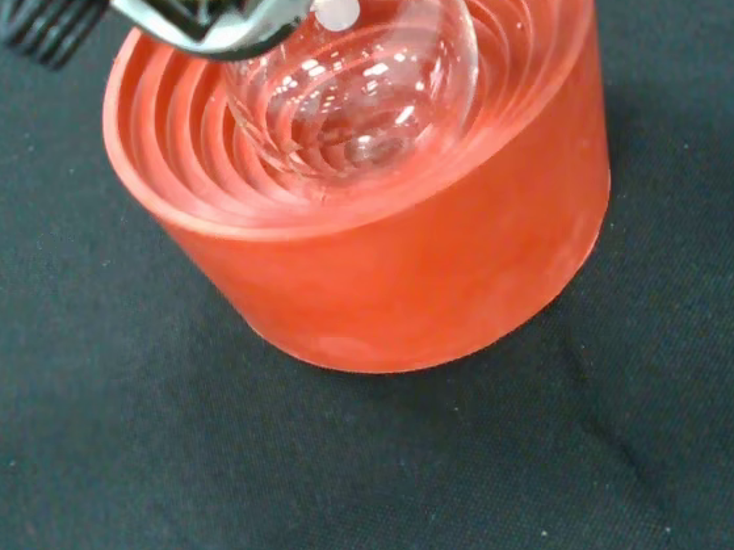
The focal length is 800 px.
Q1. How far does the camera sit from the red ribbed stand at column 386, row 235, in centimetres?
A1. 12.7

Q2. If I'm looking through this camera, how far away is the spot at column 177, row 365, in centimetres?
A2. 18.3

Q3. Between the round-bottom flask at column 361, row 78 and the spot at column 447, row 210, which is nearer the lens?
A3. spot at column 447, row 210

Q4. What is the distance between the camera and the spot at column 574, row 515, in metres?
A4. 0.143

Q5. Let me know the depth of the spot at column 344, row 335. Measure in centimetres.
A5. 15.2

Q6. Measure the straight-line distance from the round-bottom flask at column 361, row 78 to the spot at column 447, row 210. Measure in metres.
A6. 0.036

